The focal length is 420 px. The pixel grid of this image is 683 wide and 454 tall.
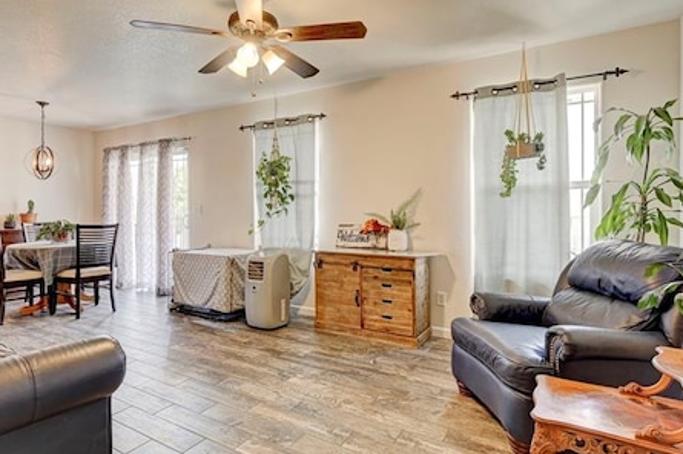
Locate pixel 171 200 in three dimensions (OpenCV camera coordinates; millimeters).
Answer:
(-2474, -383, 5833)

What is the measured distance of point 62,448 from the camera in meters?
1.36

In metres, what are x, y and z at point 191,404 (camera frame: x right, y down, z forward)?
(-0.94, 1.11, 2.48)

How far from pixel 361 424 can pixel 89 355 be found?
4.96 ft

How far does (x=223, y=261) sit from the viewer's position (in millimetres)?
4477

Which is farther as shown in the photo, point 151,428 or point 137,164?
point 137,164

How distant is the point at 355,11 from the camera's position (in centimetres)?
294

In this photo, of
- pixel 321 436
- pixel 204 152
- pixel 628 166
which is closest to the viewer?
pixel 321 436

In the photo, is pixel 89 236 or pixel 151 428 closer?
pixel 151 428

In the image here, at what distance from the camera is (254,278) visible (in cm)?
420

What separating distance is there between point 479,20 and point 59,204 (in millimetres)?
6447

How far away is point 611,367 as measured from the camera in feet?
6.45

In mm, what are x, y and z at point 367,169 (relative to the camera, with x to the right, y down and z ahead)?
(251, -596, 4428)

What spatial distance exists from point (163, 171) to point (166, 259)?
4.21ft

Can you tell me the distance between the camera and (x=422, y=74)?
4152 millimetres

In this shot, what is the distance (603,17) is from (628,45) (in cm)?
41

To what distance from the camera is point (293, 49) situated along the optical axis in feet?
11.7

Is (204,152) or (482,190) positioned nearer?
(482,190)

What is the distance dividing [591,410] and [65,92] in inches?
219

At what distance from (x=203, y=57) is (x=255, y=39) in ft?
4.75

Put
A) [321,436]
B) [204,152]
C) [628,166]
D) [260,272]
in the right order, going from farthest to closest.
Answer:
1. [204,152]
2. [260,272]
3. [628,166]
4. [321,436]

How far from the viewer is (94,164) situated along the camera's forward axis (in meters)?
6.77

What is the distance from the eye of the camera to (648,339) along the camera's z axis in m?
1.98
